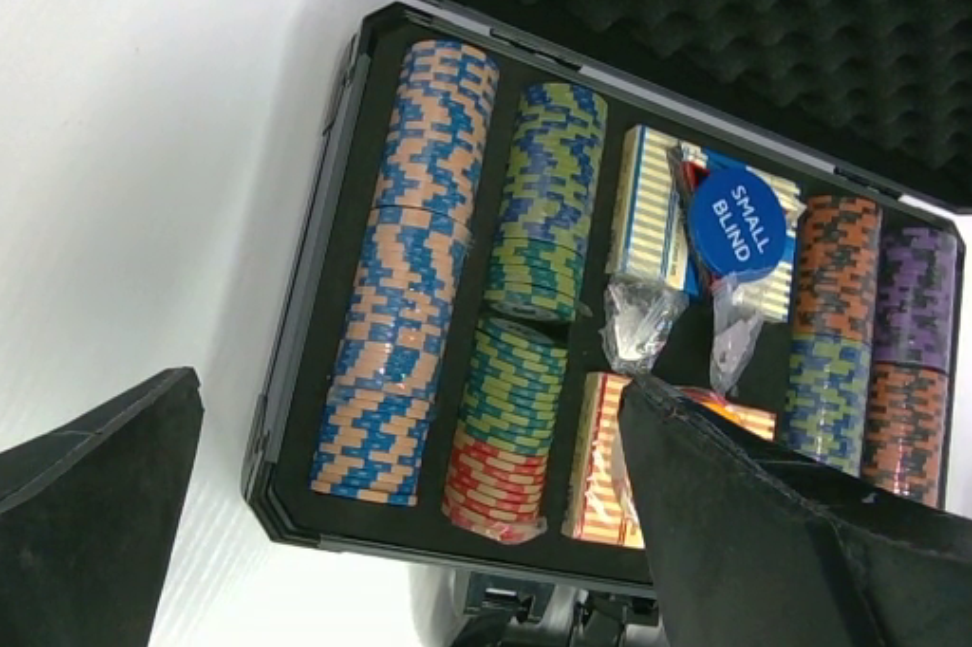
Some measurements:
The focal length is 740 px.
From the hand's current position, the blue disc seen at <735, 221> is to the right.
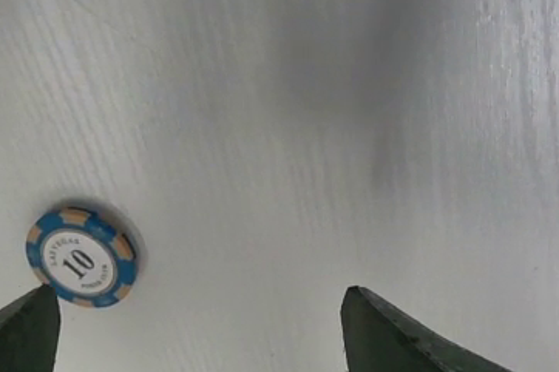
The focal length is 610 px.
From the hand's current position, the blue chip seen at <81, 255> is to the left.
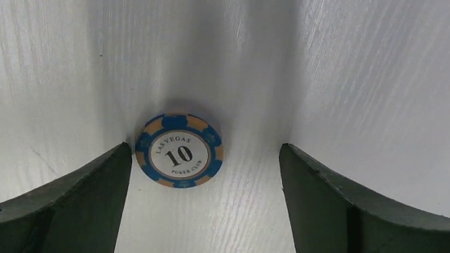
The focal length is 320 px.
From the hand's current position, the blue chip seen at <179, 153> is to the left.
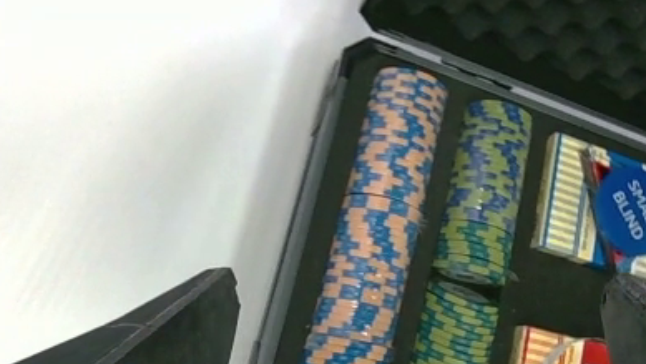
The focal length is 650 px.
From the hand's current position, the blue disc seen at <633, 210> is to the right.
